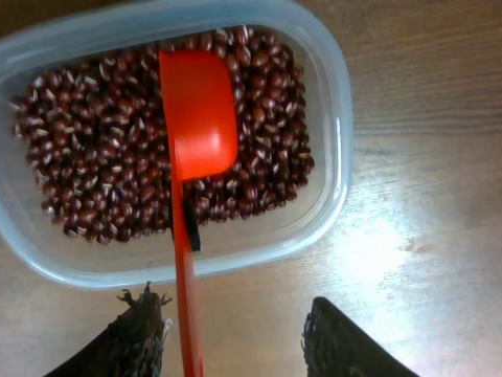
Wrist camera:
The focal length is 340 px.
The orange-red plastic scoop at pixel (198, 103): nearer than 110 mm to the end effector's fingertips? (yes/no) yes
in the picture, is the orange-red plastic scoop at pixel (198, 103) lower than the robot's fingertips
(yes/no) no
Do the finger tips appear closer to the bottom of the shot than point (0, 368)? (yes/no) no
